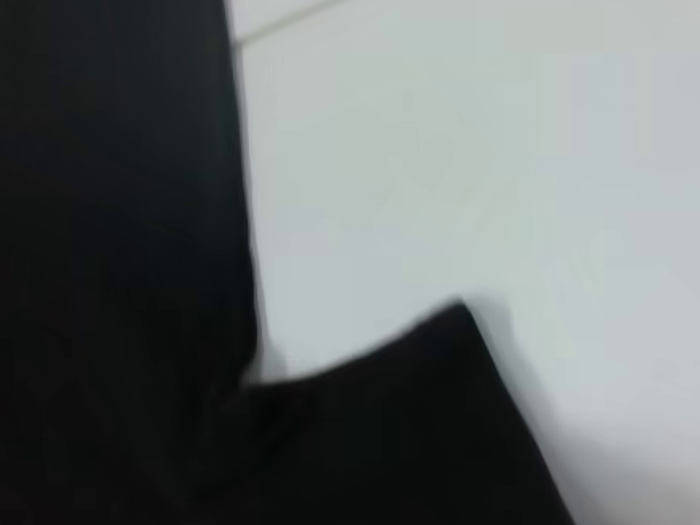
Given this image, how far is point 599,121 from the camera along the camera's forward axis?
28.5 cm

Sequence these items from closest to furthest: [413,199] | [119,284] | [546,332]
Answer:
[546,332]
[413,199]
[119,284]

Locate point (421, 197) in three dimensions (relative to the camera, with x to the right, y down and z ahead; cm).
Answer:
(2.3, -2.1, 30.7)

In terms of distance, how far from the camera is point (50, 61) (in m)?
0.43

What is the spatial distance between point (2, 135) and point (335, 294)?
19.6 cm

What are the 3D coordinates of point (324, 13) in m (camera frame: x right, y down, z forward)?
(-0.010, -0.094, 0.362)

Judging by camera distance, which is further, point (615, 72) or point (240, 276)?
point (240, 276)

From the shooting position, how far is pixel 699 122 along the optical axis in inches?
10.58

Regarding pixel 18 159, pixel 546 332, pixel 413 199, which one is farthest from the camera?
pixel 18 159

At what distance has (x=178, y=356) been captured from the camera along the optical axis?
329 mm

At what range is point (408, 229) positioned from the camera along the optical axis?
30.5 centimetres

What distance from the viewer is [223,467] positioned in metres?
0.30

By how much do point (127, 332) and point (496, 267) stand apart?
0.444ft

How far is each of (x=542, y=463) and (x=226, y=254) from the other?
13.7cm

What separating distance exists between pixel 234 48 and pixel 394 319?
14.6 cm

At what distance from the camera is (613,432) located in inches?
9.79

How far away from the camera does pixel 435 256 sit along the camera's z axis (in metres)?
0.30

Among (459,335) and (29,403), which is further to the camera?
(29,403)

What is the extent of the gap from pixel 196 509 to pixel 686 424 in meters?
0.15

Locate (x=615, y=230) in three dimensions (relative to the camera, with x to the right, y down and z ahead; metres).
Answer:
(0.075, -0.009, 0.269)

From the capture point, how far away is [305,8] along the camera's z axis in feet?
1.21

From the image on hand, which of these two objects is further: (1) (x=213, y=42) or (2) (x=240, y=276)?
(1) (x=213, y=42)

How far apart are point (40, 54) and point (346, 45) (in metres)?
0.16
